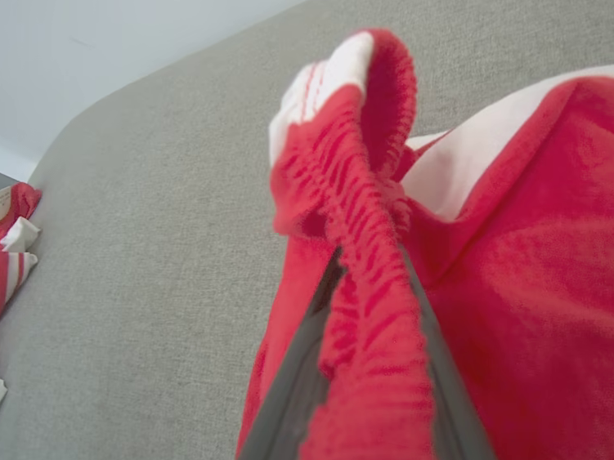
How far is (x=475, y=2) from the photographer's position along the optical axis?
21.0 cm

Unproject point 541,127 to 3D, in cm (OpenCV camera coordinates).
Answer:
(8.6, -3.9, 13.6)

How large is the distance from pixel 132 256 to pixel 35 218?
241mm

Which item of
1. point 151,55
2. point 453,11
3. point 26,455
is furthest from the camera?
point 151,55

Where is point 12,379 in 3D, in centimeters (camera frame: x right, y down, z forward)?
(-23.0, 11.9, 35.2)

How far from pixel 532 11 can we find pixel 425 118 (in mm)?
74

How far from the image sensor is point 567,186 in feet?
0.413

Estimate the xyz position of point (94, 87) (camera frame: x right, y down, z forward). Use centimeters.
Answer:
(-37.5, -25.5, 80.3)

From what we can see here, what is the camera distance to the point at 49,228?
0.428m

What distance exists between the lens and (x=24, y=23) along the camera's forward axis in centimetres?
70.2

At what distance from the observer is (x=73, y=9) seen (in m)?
0.647

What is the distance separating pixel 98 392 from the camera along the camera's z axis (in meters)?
0.266

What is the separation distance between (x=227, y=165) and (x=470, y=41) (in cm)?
16.5

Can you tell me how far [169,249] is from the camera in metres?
0.274

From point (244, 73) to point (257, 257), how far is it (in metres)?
0.177

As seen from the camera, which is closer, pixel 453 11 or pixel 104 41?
pixel 453 11

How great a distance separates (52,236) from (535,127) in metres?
0.420

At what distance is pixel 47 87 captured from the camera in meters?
0.838

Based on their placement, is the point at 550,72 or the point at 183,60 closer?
the point at 550,72

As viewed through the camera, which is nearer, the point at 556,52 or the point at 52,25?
the point at 556,52

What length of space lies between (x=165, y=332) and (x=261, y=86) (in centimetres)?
17.9

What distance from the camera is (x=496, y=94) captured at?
171 millimetres

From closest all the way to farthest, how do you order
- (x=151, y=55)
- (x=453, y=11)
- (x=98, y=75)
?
1. (x=453, y=11)
2. (x=151, y=55)
3. (x=98, y=75)
